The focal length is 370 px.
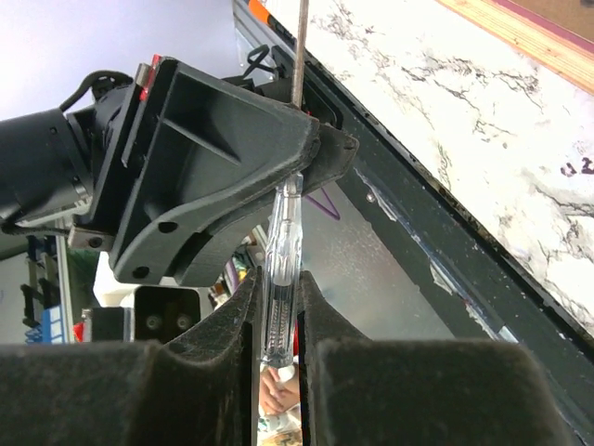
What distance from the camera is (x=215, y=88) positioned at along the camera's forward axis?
137 millimetres

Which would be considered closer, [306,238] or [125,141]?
[125,141]

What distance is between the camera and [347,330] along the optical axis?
8.2 centimetres

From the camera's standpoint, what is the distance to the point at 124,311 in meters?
0.199

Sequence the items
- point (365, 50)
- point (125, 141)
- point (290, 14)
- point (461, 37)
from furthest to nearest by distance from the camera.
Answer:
point (290, 14) > point (365, 50) > point (461, 37) > point (125, 141)

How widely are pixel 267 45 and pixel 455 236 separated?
17.00 inches

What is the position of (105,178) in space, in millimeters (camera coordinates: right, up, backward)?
(-89, 21, -165)

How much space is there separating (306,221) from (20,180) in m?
0.548

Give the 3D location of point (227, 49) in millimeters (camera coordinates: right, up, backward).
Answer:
(-143, 349, -718)

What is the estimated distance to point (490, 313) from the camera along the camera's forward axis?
324mm

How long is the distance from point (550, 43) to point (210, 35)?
2.109 feet

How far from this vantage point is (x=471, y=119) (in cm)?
26.7

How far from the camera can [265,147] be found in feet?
0.396

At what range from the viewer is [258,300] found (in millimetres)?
124

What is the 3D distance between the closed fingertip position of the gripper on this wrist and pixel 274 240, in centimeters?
2.9

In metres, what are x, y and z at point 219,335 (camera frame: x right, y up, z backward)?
(-0.018, -0.025, -0.082)

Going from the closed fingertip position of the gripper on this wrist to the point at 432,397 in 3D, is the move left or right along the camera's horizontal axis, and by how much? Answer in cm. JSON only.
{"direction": "right", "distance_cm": 1.7}

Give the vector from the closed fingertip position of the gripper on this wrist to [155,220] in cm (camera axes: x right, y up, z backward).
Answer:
(-5.4, 2.2, -0.2)

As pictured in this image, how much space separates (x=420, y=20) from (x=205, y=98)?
211mm

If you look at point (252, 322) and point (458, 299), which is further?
point (458, 299)

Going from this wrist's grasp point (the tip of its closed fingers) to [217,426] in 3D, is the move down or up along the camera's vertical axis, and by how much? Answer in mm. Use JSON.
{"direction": "down", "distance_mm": 19}

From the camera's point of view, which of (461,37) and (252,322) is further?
(461,37)

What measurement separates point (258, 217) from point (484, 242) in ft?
0.748

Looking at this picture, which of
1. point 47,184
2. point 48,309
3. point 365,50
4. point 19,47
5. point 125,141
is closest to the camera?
point 125,141

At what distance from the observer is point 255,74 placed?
0.637 metres

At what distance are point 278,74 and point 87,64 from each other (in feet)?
1.142

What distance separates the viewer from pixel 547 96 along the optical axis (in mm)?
210
